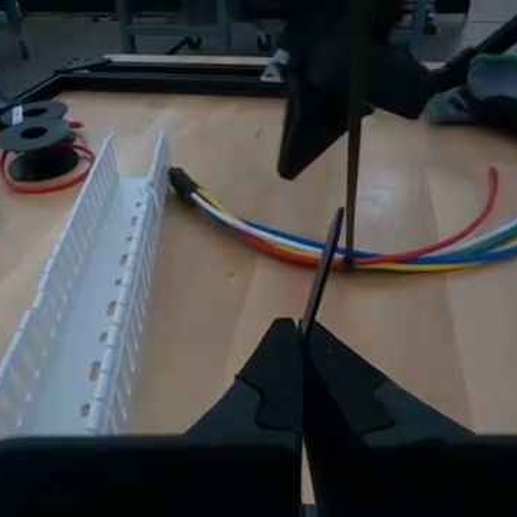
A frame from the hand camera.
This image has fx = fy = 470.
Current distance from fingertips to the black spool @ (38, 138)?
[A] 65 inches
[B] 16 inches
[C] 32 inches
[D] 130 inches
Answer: B
